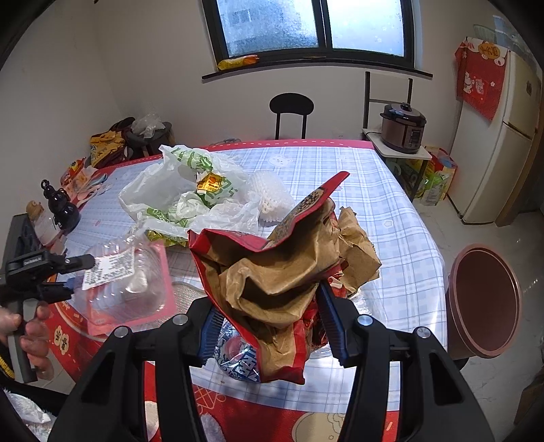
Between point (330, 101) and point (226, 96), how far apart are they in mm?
689

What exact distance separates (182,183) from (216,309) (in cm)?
28.9

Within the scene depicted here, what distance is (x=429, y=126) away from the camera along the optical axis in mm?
1153

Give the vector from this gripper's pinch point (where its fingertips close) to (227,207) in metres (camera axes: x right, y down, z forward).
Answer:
(-0.069, -0.066, 0.194)

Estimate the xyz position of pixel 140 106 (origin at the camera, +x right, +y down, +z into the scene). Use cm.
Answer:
(-99.3, -90.8, 116.7)

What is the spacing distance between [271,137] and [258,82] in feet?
1.38

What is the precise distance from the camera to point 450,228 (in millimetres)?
1106

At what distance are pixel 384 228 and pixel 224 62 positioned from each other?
1.32m

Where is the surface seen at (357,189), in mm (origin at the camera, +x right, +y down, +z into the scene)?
(186, -78, 423)

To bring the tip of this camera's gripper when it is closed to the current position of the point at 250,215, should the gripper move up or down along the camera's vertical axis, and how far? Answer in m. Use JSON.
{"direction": "up", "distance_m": 0.050}

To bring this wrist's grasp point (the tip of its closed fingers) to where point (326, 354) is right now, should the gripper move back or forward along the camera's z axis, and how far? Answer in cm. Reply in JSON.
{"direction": "forward", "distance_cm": 10.0}

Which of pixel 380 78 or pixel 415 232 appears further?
pixel 380 78

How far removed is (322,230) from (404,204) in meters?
0.34

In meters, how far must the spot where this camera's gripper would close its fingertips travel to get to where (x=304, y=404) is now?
0.20

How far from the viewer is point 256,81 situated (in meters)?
1.10

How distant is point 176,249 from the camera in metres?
0.39

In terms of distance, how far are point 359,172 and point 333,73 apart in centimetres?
102.6

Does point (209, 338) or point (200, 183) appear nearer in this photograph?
point (209, 338)

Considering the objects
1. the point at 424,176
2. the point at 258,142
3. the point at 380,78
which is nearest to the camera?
the point at 258,142

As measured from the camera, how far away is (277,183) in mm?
399

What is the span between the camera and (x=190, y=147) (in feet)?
4.77

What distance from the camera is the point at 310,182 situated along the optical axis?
0.46 meters

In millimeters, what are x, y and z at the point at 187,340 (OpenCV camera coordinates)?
(-32, 43, 66)

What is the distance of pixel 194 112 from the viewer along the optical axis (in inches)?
49.15

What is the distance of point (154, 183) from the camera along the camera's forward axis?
0.941ft

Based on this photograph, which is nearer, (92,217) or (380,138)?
(92,217)

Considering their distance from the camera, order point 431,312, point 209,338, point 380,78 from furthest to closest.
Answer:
point 380,78, point 431,312, point 209,338
